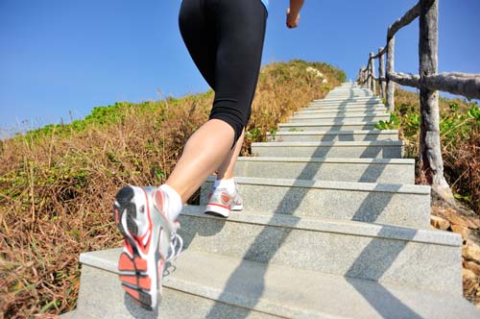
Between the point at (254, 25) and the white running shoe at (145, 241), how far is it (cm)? In the real scene, the white running shoe at (145, 241) and the point at (254, 25) are separated by 67 cm, point to point.
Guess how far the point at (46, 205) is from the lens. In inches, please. From the lens, the point at (46, 205) is about 79 in away.
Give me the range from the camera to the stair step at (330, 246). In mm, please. The camera sees the stair step at (330, 246) at a depth of 1408 mm.
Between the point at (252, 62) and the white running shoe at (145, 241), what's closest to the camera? Comparing the point at (252, 62) with the white running shoe at (145, 241), the nearer to the camera is the white running shoe at (145, 241).
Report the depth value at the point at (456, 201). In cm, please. The point at (456, 201) lies at roughly 185 cm from the camera.
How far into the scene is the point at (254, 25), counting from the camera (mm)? The camera sees the point at (254, 25) at a depth of 1183 mm.
